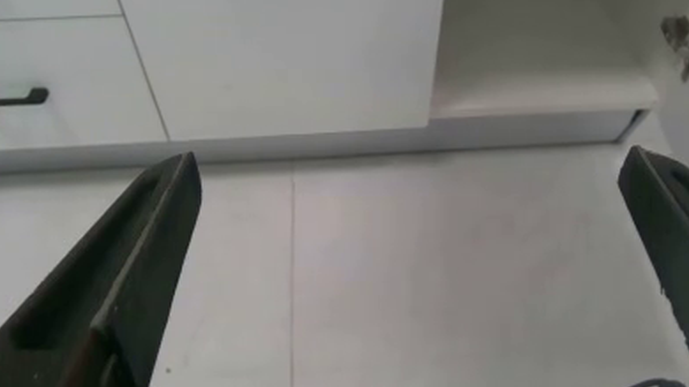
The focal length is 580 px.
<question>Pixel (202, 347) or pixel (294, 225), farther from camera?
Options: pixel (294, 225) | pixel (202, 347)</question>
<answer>pixel (294, 225)</answer>
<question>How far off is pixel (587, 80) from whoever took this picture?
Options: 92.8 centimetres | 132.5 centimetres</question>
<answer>92.8 centimetres</answer>
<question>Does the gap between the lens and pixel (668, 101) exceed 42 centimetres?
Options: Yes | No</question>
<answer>Yes</answer>
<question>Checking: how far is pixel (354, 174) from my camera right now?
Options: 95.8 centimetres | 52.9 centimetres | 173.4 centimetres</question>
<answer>95.8 centimetres</answer>
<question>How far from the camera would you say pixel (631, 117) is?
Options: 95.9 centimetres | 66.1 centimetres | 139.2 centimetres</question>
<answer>95.9 centimetres</answer>
